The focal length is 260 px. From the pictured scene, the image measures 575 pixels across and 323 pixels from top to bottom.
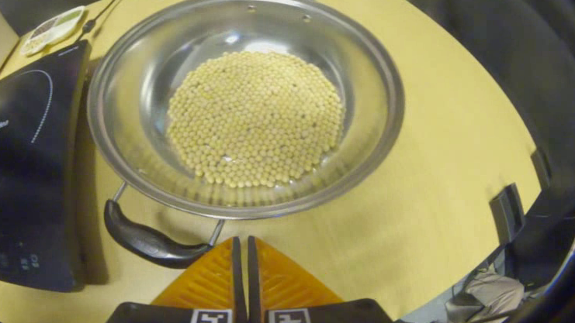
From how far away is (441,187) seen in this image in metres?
0.24

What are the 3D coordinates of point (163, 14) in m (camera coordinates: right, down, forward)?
(-0.135, -0.192, 0.212)

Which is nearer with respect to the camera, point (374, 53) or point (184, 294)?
point (184, 294)

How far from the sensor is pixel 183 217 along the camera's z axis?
0.20 meters

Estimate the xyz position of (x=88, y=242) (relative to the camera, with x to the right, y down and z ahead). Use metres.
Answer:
(-0.188, 0.099, 0.176)

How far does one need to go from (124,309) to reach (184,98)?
24.5 centimetres

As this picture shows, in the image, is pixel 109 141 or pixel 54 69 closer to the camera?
pixel 109 141

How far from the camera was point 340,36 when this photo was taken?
241 mm

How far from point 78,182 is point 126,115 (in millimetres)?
105

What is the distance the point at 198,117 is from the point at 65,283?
0.744ft

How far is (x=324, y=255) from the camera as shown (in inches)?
8.06

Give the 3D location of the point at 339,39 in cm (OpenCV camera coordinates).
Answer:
(6.5, -15.1, 24.4)

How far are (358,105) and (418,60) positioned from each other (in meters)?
0.21

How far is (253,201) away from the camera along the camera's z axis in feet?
0.62

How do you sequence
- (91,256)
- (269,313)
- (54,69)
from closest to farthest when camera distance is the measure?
(269,313), (91,256), (54,69)

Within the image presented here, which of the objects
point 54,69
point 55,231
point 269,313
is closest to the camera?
point 269,313

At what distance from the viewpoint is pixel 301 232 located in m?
0.21

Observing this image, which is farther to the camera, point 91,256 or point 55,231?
point 91,256

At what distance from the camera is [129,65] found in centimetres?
20.5

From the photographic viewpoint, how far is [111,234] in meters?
0.14

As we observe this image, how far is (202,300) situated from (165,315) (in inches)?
0.90

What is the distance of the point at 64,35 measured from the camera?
0.27m

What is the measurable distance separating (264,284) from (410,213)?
0.609ft
